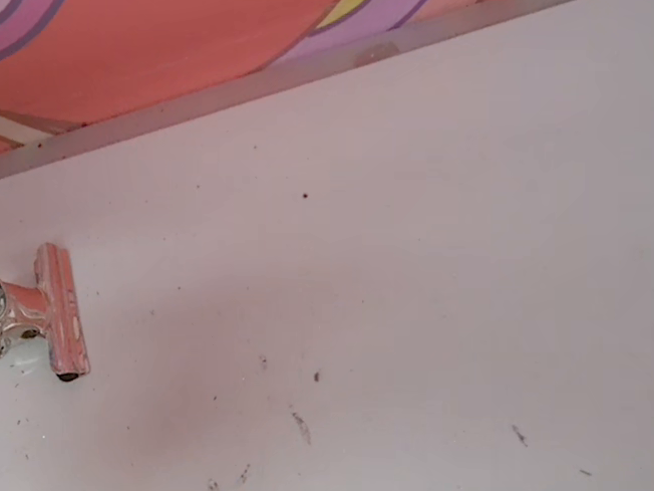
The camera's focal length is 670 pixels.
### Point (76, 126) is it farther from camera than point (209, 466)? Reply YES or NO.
YES

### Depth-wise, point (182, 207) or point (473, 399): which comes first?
Point (473, 399)

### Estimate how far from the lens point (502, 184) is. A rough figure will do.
332 millimeters

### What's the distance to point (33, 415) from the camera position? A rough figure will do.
266 millimeters

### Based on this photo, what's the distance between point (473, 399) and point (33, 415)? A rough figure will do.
176 millimeters

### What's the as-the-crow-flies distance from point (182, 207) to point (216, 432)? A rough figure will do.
109 millimeters

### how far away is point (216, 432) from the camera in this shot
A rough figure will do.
265 millimeters

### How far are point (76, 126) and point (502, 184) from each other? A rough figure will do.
216 millimeters

